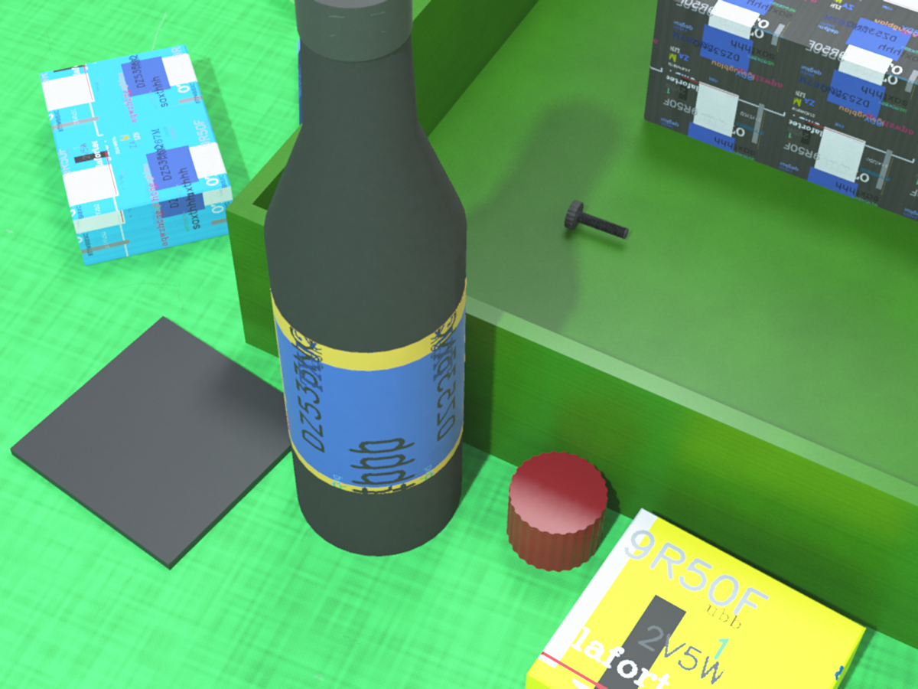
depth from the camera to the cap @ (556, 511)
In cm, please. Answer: about 53.7cm
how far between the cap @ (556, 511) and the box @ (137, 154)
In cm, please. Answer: about 23.4cm
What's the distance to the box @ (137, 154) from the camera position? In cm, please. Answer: about 63.8cm
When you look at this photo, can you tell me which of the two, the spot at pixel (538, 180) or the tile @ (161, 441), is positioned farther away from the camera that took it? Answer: the spot at pixel (538, 180)
